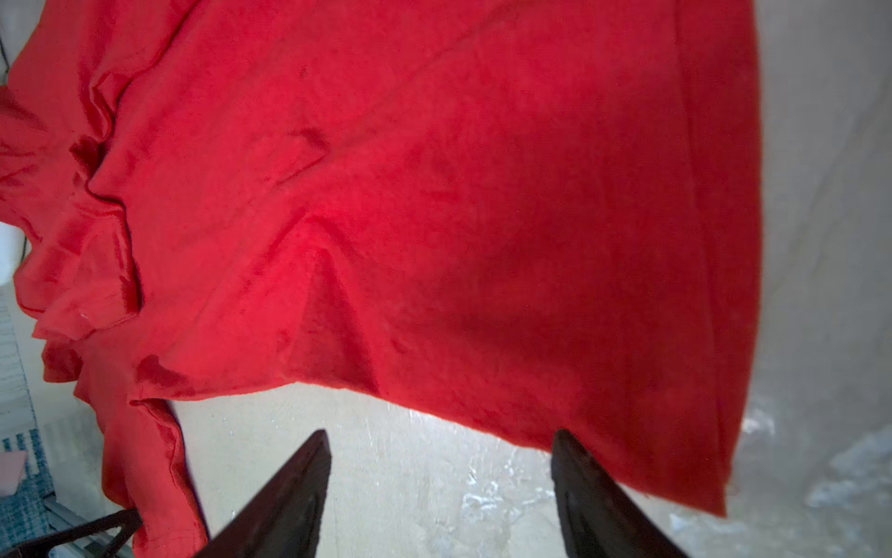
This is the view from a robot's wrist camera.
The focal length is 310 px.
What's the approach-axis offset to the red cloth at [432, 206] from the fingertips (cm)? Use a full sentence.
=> Counting only the direction the gripper points, the red cloth at [432, 206] is ahead of the jaw tips by 6.0 centimeters.
